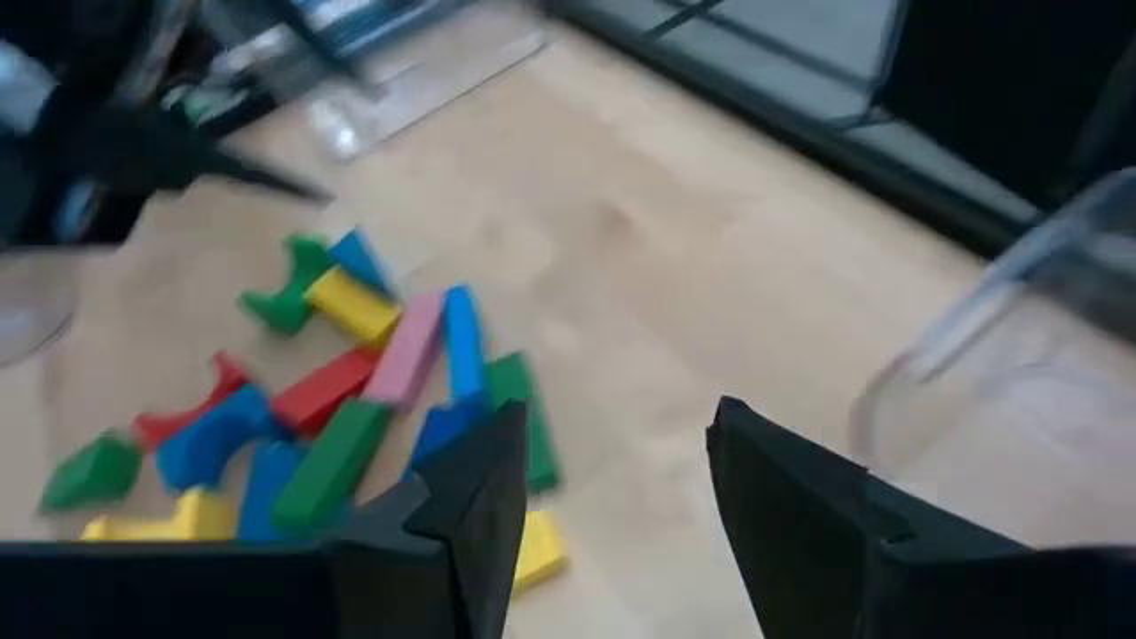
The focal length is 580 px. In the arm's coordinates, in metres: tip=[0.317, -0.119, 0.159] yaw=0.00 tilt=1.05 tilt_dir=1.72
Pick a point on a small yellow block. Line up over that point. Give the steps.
Small yellow block: pixel (542, 561)
Where the gripper would land: (698, 609)
Gap right in the image: about -0.063 m
Gap up in the image: about 0.018 m
Image right, in the arm's axes = (cos(yaw), sin(yaw)) = (cos(0.00), sin(0.00)) = (1.000, 0.000)
Image up, in the arm's axes = (-sin(yaw), cos(yaw)) = (0.000, 1.000)
Move = gap right * image right + gap up * image up = -0.063 * (1.000, 0.000) + 0.018 * (0.000, 1.000) = (-0.063, 0.018) m
Target = tip + move = (0.317, -0.119) + (-0.063, 0.018) = (0.254, -0.101) m
Length of the move = sqrt((-0.063)^2 + 0.018^2) = 0.066 m
Lined up before moving (within 0.02 m)? 0.066 >= 0.02, so no
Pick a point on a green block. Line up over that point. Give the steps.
Green block: pixel (316, 490)
Where the gripper would land: (698, 609)
Gap right in the image: about -0.170 m
Gap up in the image: about 0.052 m
Image right, in the arm's axes = (cos(yaw), sin(yaw)) = (cos(0.00), sin(0.00)) = (1.000, 0.000)
Image up, in the arm's axes = (-sin(yaw), cos(yaw)) = (0.000, 1.000)
Move = gap right * image right + gap up * image up = -0.170 * (1.000, 0.000) + 0.052 * (0.000, 1.000) = (-0.170, 0.052) m
Target = tip + move = (0.317, -0.119) + (-0.170, 0.052) = (0.147, -0.067) m
Length of the move = sqrt((-0.170)^2 + 0.052^2) = 0.178 m
Lined up before moving (within 0.02 m)? 0.178 >= 0.02, so no
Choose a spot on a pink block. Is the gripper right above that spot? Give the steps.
Pink block: pixel (393, 389)
Where the gripper would land: (698, 609)
Gap right in the image: about -0.150 m
Gap up in the image: about 0.113 m
Image right, in the arm's axes = (cos(yaw), sin(yaw)) = (cos(0.00), sin(0.00)) = (1.000, 0.000)
Image up, in the arm's axes = (-sin(yaw), cos(yaw)) = (0.000, 1.000)
Move = gap right * image right + gap up * image up = -0.150 * (1.000, 0.000) + 0.113 * (0.000, 1.000) = (-0.150, 0.113) m
Target = tip + move = (0.317, -0.119) + (-0.150, 0.113) = (0.167, -0.006) m
Length of the move = sqrt((-0.150)^2 + 0.113^2) = 0.188 m
Lined up (within 0.02 m)? 0.188 >= 0.02, so no
